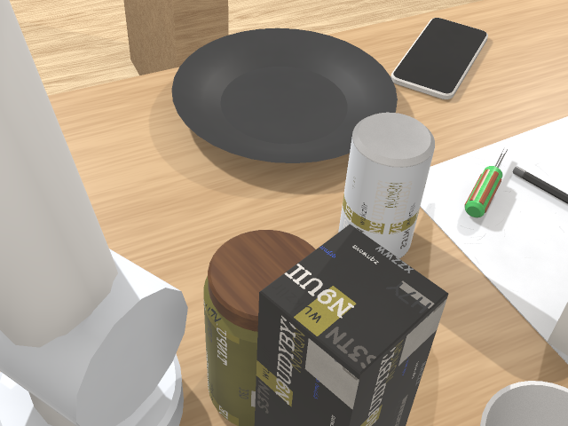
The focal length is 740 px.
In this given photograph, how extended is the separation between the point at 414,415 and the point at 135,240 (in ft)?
0.93

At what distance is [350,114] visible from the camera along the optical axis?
0.80 m

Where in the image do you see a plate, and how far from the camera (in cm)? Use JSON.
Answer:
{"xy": [280, 94], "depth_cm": 81.8}

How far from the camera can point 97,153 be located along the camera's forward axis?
742 mm

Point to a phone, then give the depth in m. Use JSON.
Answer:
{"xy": [439, 58], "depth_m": 0.876}

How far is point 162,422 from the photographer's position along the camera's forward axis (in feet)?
1.65

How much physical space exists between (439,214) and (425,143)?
135mm

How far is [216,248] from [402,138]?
0.19m

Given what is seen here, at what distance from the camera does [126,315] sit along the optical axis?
1.359ft

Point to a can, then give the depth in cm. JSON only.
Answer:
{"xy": [387, 178], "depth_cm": 58.0}

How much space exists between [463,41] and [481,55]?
0.03 metres

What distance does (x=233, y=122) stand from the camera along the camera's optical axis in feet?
2.56

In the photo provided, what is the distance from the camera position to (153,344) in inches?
18.08

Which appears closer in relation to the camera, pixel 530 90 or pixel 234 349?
pixel 234 349

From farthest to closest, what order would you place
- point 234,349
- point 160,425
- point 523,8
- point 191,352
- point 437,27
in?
point 523,8
point 437,27
point 191,352
point 160,425
point 234,349

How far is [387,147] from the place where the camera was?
57.9 cm

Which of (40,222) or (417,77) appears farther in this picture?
(417,77)

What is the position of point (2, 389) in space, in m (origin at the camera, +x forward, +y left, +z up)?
(0.514, 0.194, -0.122)

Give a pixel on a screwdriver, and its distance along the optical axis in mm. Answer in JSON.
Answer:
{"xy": [485, 189], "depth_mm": 701}

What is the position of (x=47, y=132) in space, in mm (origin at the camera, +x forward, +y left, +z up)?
(326, 103, 35)

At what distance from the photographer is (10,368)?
43.4 cm
